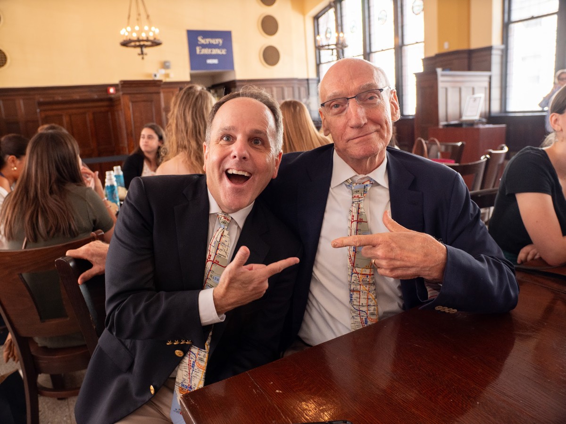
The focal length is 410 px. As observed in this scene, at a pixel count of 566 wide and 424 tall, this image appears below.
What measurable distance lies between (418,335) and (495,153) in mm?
2495

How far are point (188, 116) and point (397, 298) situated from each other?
6.20 feet

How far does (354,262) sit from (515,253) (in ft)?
3.07

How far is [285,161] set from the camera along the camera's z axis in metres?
1.65

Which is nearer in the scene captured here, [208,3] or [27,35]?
[27,35]

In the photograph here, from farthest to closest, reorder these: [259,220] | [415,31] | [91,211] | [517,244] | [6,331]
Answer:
[415,31] → [6,331] → [91,211] → [517,244] → [259,220]

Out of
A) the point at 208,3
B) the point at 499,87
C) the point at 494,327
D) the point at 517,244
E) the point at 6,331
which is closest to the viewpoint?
the point at 494,327

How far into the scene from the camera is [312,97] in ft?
44.8

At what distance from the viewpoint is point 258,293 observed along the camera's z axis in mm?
1149

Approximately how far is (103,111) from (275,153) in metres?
9.76

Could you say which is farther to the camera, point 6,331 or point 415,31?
point 415,31

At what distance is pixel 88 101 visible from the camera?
31.7 feet

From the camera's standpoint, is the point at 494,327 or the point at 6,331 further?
the point at 6,331

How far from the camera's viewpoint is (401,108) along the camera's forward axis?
1092cm

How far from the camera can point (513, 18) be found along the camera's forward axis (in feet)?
26.0

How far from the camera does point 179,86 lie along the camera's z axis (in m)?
11.5

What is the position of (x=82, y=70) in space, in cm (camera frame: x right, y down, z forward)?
(-504, -356, 1041)

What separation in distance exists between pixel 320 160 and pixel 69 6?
11.3 meters

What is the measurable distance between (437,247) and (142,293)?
0.85m

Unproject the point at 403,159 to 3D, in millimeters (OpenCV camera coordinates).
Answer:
(444, -193, 1524)

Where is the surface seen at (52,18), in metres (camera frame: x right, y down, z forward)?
(-5.61, -4.70, 10.05)

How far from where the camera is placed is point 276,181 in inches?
61.3

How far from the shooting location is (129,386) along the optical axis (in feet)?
4.16
